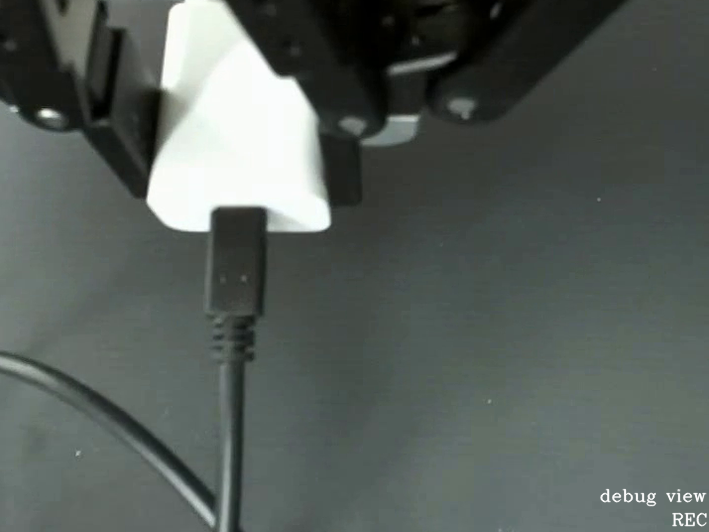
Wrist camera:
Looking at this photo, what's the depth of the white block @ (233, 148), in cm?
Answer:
15.4 cm.
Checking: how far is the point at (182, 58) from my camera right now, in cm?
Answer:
15.8 cm.
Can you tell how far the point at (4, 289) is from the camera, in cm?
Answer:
31.9 cm.
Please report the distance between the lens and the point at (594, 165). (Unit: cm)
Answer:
30.8 cm.
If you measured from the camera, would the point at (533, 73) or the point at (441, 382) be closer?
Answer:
The point at (533, 73).
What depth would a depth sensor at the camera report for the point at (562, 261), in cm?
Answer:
29.4 cm.
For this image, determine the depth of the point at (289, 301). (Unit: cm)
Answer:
30.2 cm.
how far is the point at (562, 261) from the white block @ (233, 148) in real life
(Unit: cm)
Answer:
18.0 cm.
